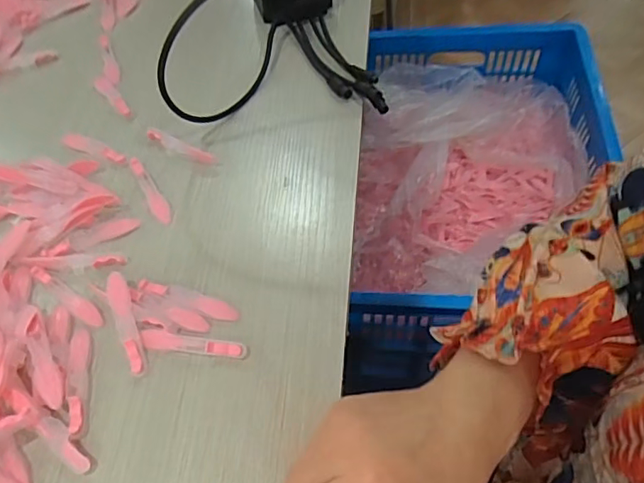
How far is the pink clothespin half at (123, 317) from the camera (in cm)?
36.1
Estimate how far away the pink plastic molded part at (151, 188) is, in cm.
43.2
